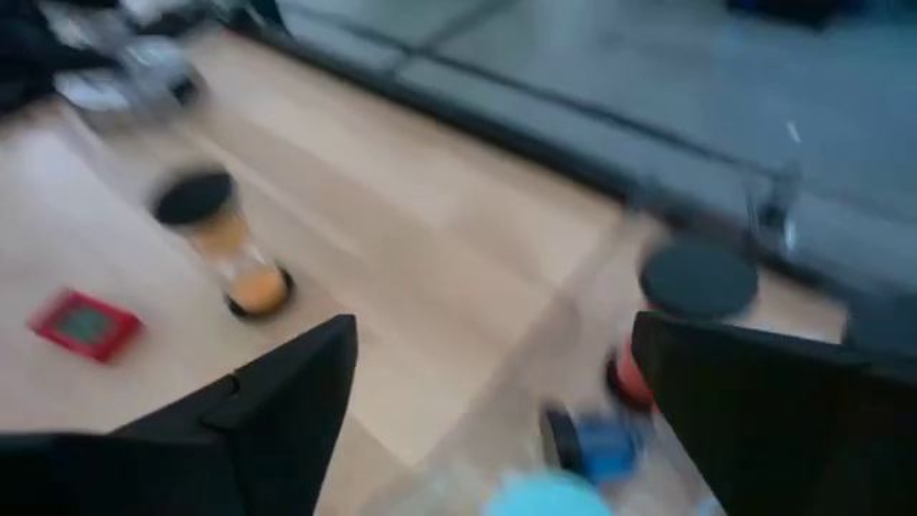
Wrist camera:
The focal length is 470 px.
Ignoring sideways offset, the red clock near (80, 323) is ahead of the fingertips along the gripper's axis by 7.1 in.
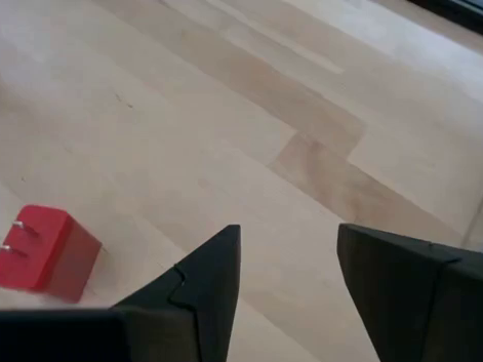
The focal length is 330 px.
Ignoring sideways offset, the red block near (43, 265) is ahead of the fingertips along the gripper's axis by 2.2 in.
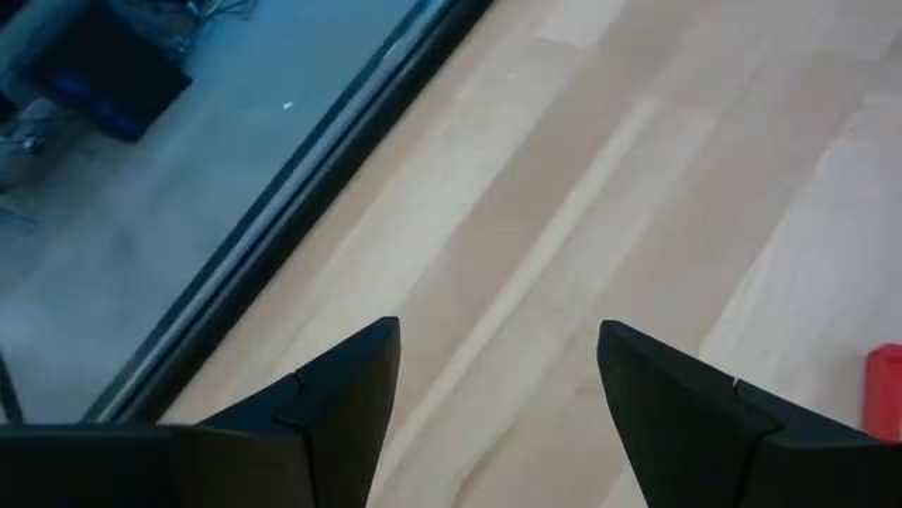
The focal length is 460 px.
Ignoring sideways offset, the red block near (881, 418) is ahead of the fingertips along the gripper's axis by 1.3 in.
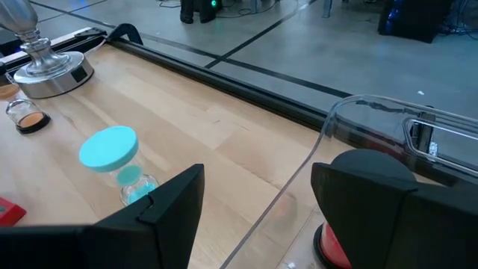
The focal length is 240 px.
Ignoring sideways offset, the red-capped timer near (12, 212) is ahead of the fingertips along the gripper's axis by 4.6 in.
